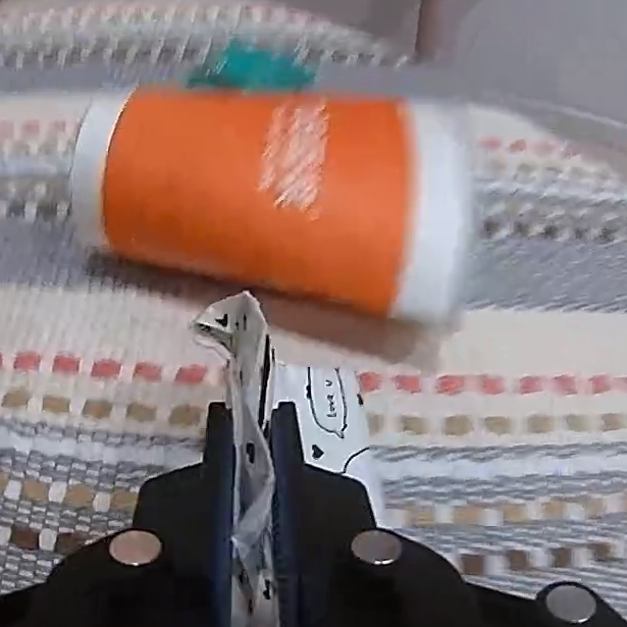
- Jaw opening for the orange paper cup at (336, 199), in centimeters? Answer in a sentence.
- A grasp on the orange paper cup at (336, 199) requires a jaw opening of about 5.7 cm.
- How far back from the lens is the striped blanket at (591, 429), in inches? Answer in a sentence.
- From the lens, the striped blanket at (591, 429) is about 6.5 in away.
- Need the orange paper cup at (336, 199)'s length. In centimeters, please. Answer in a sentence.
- Physically, the orange paper cup at (336, 199) is about 11.2 cm in length.
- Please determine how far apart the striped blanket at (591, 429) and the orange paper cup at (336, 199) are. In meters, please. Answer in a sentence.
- As the crow flies, the striped blanket at (591, 429) to the orange paper cup at (336, 199) is 0.104 m.
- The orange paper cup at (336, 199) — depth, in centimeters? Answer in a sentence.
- The orange paper cup at (336, 199) is at a depth of 16.5 cm.
